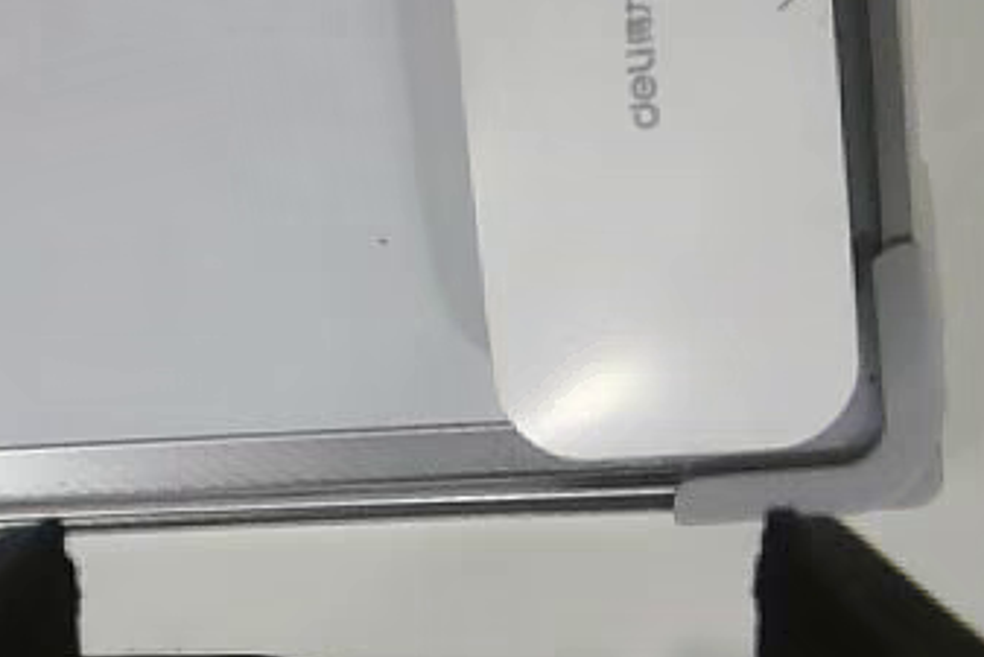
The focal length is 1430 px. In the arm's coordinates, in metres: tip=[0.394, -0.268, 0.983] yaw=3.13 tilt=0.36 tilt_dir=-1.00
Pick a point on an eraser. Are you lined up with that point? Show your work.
Eraser: pixel (655, 59)
Where the gripper would land: (545, 358)
Offset right in the picture: about 0.018 m
Offset up in the picture: about 0.052 m
Picture right, in the arm's axes = (cos(yaw), sin(yaw)) = (cos(3.13), sin(3.13)) = (-1.000, 0.012)
Picture up, in the arm's axes = (-sin(yaw), cos(yaw)) = (-0.012, -1.000)
Move = offset right * picture right + offset up * picture up = 0.018 * (-1.000, 0.012) + 0.052 * (-0.012, -1.000) = (-0.019, -0.052) m
Target = tip + move = (0.394, -0.268) + (-0.019, -0.052) = (0.375, -0.320) m
Distance to move = sqrt((-0.019)^2 + (-0.052)^2) = 0.055 m
Lined up (within 0.02 m)? 0.055 >= 0.02, so no
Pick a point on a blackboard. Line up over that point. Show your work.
Blackboard: pixel (68, 492)
Where the gripper would land: (545, 358)
Offset right in the picture: about -0.103 m
Offset up in the picture: about -0.037 m
Picture right, in the arm's axes = (cos(yaw), sin(yaw)) = (cos(3.13), sin(3.13)) = (-1.000, 0.012)
Picture up, in the arm's axes = (-sin(yaw), cos(yaw)) = (-0.012, -1.000)
Move = offset right * picture right + offset up * picture up = -0.103 * (-1.000, 0.012) + (-0.037) * (-0.012, -1.000) = (0.103, 0.036) m
Target = tip + move = (0.394, -0.268) + (0.103, 0.036) = (0.497, -0.232) m
Distance to move = sqrt(0.103^2 + 0.036^2) = 0.109 m
Already lined up (within 0.02 m)? 0.109 >= 0.02, so no
